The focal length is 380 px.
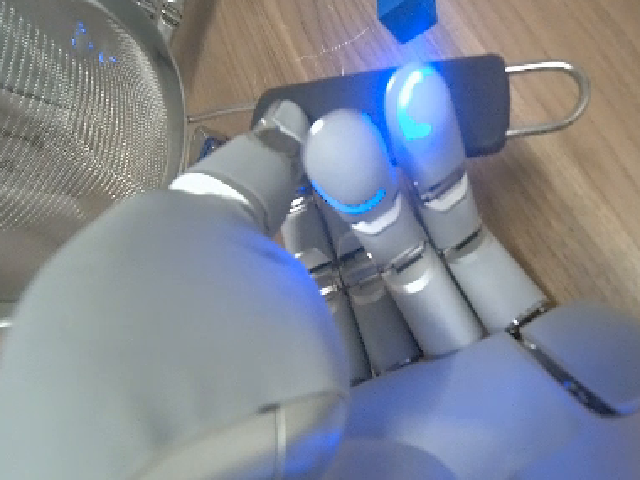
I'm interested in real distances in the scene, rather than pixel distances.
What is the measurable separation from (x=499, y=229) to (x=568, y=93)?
2.54 inches

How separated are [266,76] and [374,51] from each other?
0.423ft

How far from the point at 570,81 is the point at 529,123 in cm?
2.3

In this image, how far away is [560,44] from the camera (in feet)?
0.55

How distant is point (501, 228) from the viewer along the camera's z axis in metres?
0.17

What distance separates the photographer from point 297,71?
1.070ft

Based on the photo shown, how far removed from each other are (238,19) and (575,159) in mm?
369

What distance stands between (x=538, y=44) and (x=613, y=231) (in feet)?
0.31

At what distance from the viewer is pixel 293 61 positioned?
1.090 ft

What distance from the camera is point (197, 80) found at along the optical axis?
47.2cm

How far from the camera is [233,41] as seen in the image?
1.385ft

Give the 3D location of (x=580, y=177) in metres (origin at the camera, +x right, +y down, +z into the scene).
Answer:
(0.115, -0.026, 0.150)

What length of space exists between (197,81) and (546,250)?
0.42m

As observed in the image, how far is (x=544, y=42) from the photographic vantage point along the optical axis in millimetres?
172

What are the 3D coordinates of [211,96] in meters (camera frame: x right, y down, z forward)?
(-0.107, -0.136, 0.440)

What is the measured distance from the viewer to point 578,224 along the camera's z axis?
0.483 ft

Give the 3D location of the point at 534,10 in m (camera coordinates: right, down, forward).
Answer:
(0.107, -0.105, 0.179)

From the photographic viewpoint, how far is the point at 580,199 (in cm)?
14.8
